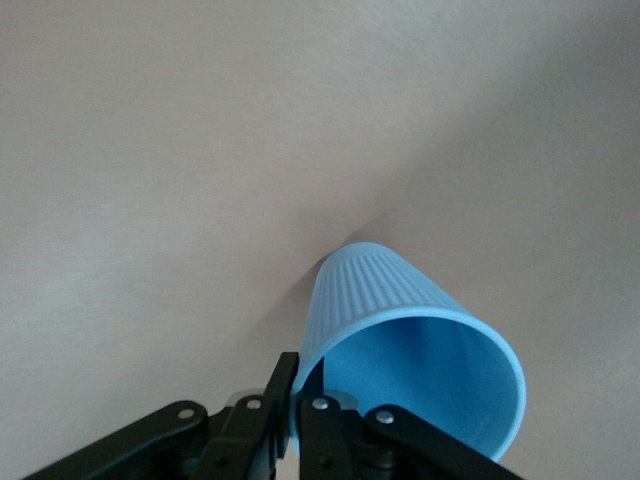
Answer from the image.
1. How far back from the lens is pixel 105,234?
Measured from the camera, pixel 105,234 is 22.8 centimeters away.
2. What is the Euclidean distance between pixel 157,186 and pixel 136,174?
Taking depth into account, pixel 157,186 and pixel 136,174 are 1.3 centimeters apart.
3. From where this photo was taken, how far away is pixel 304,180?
Pixel 304,180 sits 22.9 centimeters from the camera.
